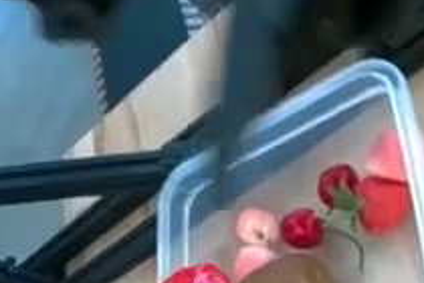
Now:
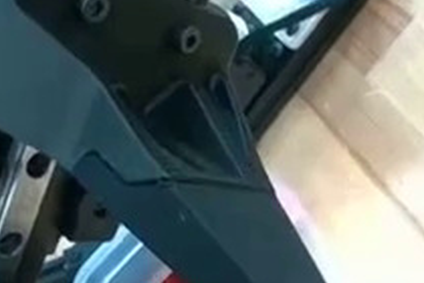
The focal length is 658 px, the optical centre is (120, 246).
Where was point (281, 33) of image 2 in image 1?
out of view
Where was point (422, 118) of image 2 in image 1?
out of view
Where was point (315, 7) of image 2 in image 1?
out of view
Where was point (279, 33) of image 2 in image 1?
out of view
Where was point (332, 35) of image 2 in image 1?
out of view
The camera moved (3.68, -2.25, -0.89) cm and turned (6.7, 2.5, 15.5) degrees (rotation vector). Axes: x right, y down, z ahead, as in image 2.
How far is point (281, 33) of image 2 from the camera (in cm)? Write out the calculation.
In image 1: out of view, so can't triangulate
Estimated depth ≈ 37.8 cm
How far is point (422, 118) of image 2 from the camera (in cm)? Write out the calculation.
In image 1: out of view, so can't triangulate
Estimated depth ≈ 32.9 cm
